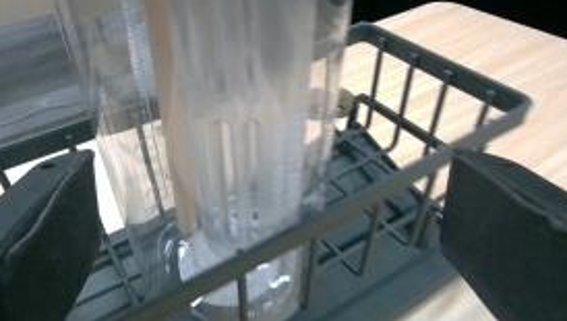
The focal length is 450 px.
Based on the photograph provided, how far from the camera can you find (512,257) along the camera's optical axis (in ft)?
0.27

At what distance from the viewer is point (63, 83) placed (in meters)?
1.68

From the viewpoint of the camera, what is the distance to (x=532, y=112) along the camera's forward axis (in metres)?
0.37

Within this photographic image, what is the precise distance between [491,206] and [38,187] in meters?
0.08

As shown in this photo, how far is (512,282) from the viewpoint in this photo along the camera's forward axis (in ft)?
0.27

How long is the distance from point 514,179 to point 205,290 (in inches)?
3.05

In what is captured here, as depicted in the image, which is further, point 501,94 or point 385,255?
point 385,255

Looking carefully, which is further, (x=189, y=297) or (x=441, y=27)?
(x=441, y=27)

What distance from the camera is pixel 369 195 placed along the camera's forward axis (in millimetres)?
143

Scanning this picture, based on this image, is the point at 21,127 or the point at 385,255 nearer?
the point at 385,255

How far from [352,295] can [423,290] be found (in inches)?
1.46

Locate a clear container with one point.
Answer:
[232, 100]

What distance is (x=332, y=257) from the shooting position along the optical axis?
0.753 ft

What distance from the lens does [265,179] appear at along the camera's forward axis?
0.387ft

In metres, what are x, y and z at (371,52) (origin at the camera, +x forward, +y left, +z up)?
(0.466, -0.089, 0.111)

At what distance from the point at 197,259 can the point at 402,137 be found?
0.26m

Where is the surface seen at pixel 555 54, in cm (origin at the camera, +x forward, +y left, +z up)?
(43.7, -25.0, 9.8)

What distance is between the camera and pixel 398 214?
0.24m
